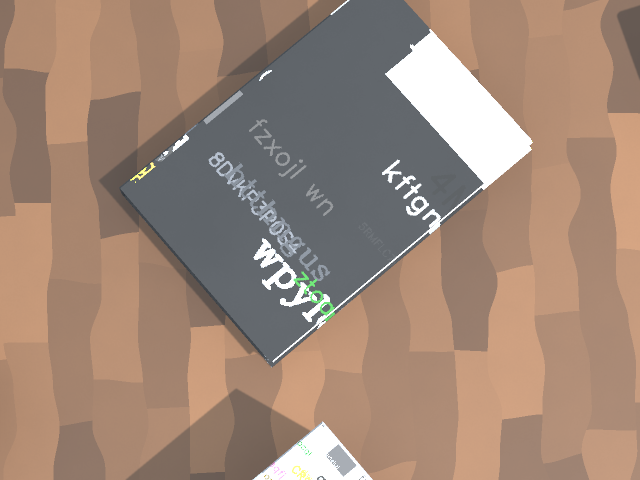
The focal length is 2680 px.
Operator: For this image, determine the depth of the spot at pixel (x=580, y=442). (in m) Roughly is fine. Number only.
Robot: 1.3
Operator: What distance separates the spot at pixel (x=323, y=25) from the camera? (in m) Roughly is fine. Number only.
Robot: 1.4
Operator: Does the spot at pixel (x=372, y=6) sit beyond the 3 meters mark from the camera? Answer yes or no.
Robot: no
